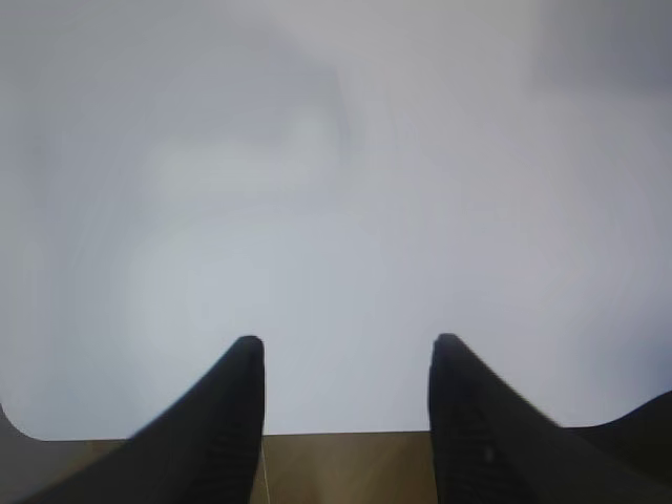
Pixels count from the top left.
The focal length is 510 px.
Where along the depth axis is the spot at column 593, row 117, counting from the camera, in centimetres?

28.8 cm

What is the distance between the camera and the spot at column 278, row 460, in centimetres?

36.4 cm

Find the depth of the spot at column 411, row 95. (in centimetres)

29.8 cm

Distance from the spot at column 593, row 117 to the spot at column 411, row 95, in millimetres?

101 mm

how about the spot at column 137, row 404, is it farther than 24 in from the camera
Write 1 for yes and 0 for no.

0

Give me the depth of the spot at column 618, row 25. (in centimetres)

27.7 cm

